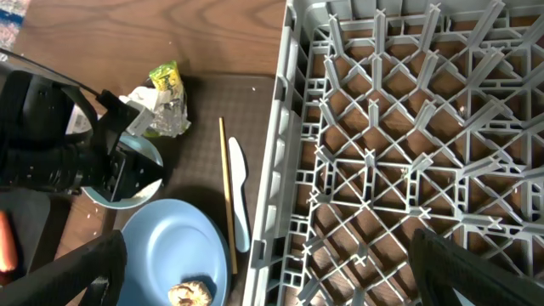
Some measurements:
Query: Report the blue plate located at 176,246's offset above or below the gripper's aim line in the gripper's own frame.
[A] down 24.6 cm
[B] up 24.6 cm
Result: A
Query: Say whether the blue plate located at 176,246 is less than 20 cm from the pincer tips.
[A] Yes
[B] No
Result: B
